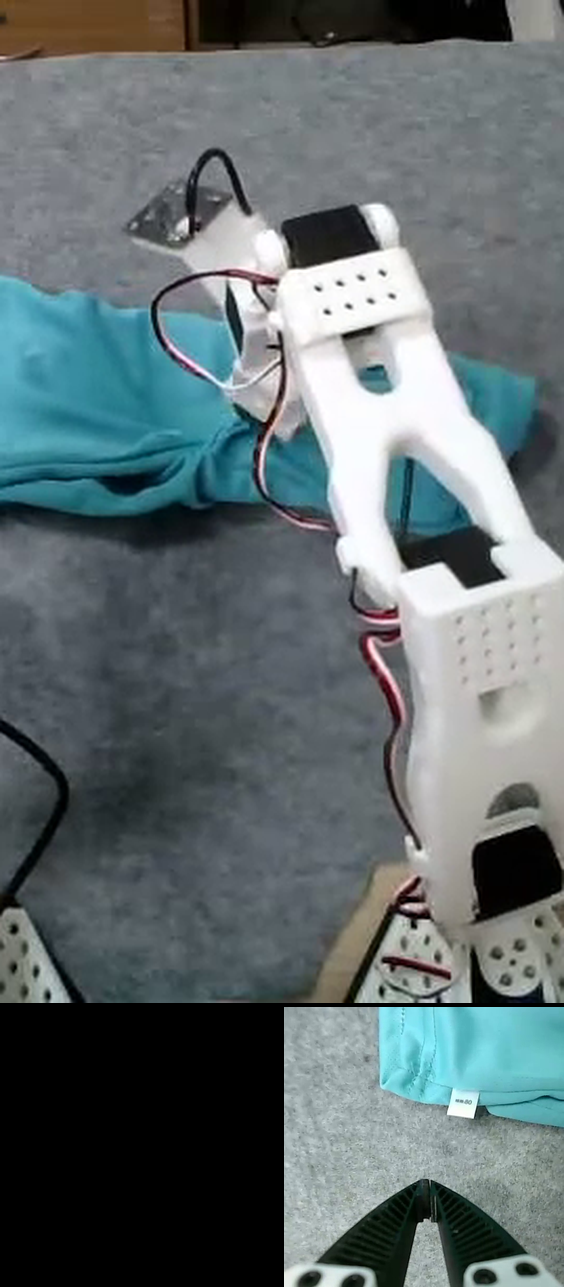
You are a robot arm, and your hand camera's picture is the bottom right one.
The small white tag seen at (x=463, y=1104) — depth? A rough figure will do.
14 cm
